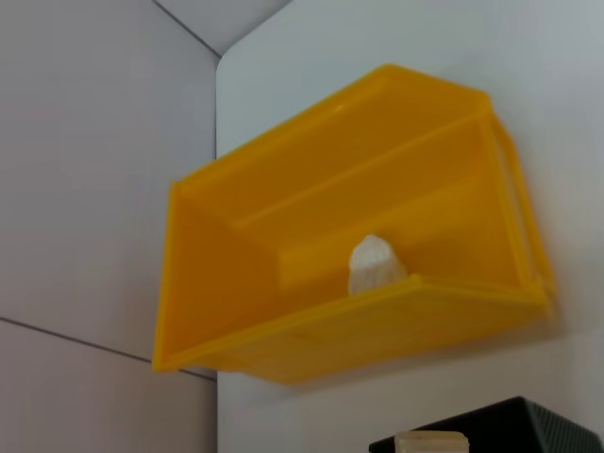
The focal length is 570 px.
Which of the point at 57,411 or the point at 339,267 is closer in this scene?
the point at 57,411

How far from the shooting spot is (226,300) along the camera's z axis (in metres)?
0.403

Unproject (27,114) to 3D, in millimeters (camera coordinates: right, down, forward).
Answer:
(-200, -86, 434)

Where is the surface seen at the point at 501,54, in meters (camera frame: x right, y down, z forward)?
(0.150, -0.127, 0.422)

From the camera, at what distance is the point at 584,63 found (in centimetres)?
37.7

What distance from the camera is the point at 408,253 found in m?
0.404

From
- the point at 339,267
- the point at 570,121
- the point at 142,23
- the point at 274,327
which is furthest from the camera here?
the point at 142,23

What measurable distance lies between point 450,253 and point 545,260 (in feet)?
0.248

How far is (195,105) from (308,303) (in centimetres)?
28.1

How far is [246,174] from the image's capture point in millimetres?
383

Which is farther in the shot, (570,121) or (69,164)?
(69,164)

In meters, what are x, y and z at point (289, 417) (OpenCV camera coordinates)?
(-0.004, 0.136, 0.415)

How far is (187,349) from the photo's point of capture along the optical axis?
358 mm

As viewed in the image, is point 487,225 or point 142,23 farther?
point 142,23

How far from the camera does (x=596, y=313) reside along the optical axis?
315mm

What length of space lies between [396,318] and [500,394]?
0.295 ft

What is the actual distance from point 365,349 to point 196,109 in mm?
363

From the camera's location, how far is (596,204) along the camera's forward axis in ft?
1.108

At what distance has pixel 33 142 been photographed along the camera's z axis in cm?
42.9

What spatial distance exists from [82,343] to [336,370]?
17.6cm

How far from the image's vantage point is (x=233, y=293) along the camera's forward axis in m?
0.412

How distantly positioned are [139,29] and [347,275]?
343 millimetres

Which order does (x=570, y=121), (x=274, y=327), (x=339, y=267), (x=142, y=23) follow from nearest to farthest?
(x=274, y=327) < (x=570, y=121) < (x=339, y=267) < (x=142, y=23)
